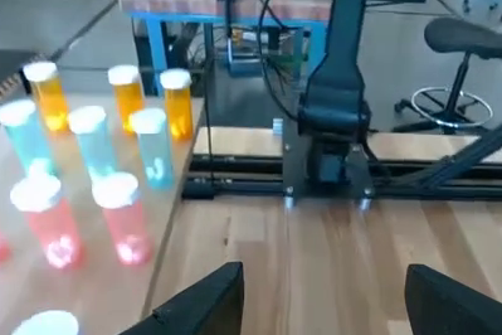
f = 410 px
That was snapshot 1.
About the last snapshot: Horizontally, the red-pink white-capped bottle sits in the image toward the left.
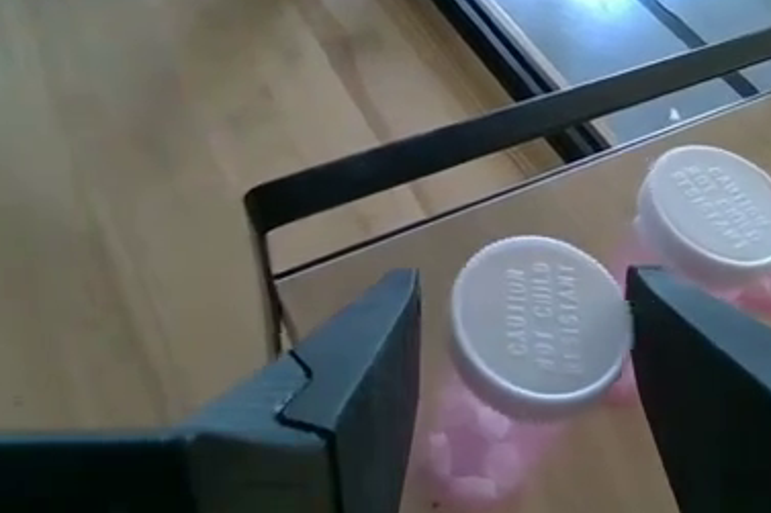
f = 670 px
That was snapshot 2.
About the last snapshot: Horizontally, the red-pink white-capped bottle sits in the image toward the right.
